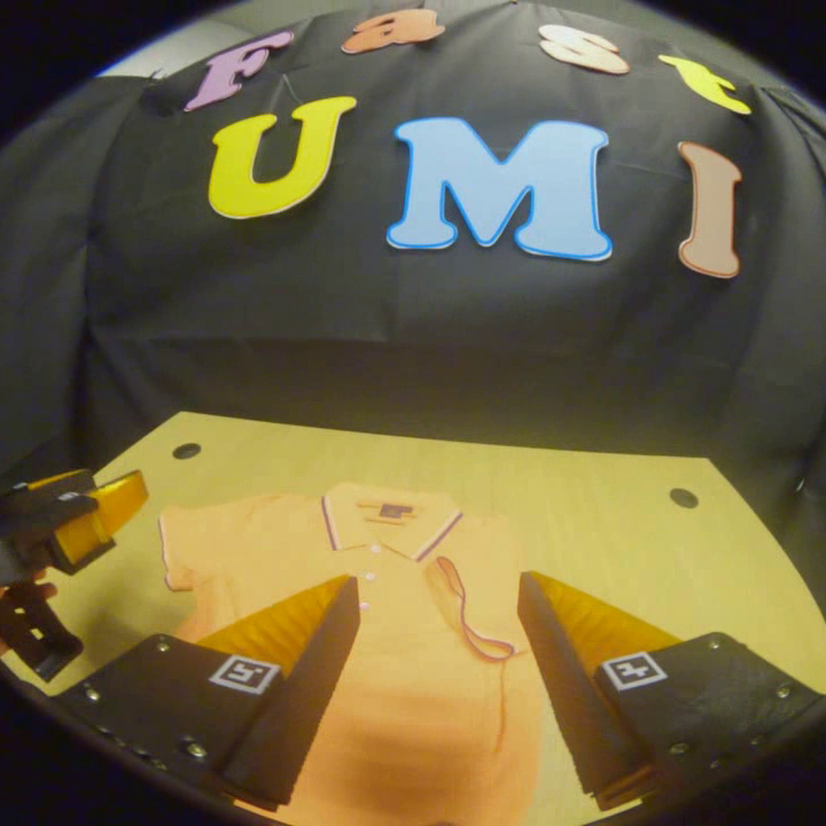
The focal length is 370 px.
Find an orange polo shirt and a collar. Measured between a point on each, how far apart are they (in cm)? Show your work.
Orange polo shirt: at (311, 535), depth ~ 39.8 cm
Collar: at (403, 520), depth ~ 43.4 cm
Difference across the image ~ 10.9 cm
Depth difference = 43.4 - 39.8 = 3.6 cm
Straight-line distance = sqrt(difference across the image**2 + depth difference**2) = sqrt(10.9**2 + 3.6**2) = 11.5 cm
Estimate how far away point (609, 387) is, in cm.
58.5
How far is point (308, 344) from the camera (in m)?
0.61
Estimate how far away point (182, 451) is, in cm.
53.2
